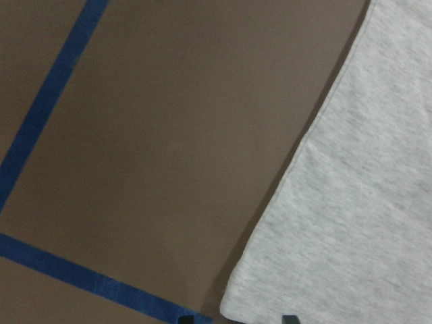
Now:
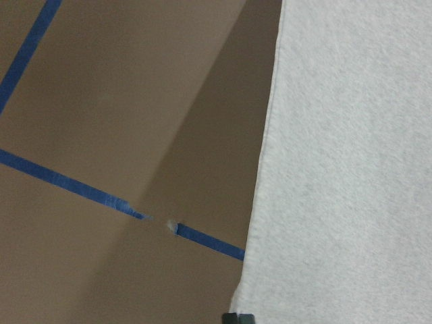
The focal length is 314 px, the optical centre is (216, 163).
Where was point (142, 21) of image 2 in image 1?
[227, 28]
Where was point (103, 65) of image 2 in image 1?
[171, 98]
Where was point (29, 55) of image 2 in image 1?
[60, 89]
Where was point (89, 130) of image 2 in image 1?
[150, 201]
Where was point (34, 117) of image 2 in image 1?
[66, 184]
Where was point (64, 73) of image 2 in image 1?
[112, 113]
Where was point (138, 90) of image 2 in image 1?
[223, 134]
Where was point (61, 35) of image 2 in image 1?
[107, 56]
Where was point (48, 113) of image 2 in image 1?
[87, 177]
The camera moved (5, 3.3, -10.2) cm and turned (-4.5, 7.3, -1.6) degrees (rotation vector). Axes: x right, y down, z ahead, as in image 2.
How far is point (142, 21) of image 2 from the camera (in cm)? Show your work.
Same point in image 1: (227, 28)
Lens distortion: small
Without the rotation = (227, 28) rotated by (4.5, -7.3, 1.6) degrees = (191, -3)
Parallax in x = 191 − 142 = 49 px
Pixels from centre = 191 − 216 = -25 px
Depth = (focal length × move right − pixels from centre × move ahead) ÷ parallax = (314 × 5 − (-25) × (-10.2)) ÷ 49 = (1570 − 255) ÷ 49 = 1315 ÷ 49 = 26.8 cm
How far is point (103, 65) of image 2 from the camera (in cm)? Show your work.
Same point in image 1: (171, 98)
Lens distortion: small
Without the rotation = (171, 98) rotated by (4.5, -7.3, 1.6) degrees = (130, 68)
Parallax in x = 130 − 103 = 27 px
Pixels from centre = 130 − 216 = -86 px
Depth = (focal length × move right − pixels from centre × move ahead) ÷ parallax = (314 × 5 − (-86) × (-10.2)) ÷ 27 = (1570 − 877.2) ÷ 27 = 692.8 ÷ 27 = 25.7 cm
